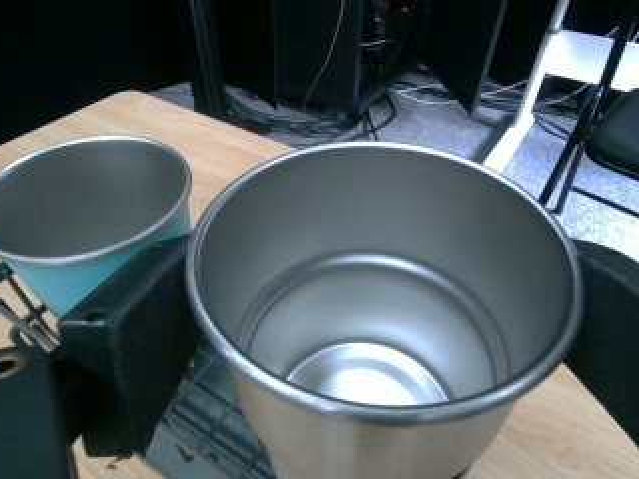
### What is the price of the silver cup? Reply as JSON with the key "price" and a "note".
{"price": null, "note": "The price can't be told from the photo."}

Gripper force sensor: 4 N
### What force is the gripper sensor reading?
4 N

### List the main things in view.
Two metal cups, black gripper fingers, a wooden table, a dark wire rack, cables, a black chair

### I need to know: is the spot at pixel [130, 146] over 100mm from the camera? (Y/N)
Y

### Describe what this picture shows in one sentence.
A black gripper is around a silver metal cup above a light wooden table, with a teal cup to the left and cables on the floor in the background.

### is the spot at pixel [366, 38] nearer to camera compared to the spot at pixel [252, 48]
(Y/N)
N

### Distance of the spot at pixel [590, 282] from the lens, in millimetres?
~77mm

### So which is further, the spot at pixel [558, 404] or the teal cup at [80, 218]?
The spot at pixel [558, 404]

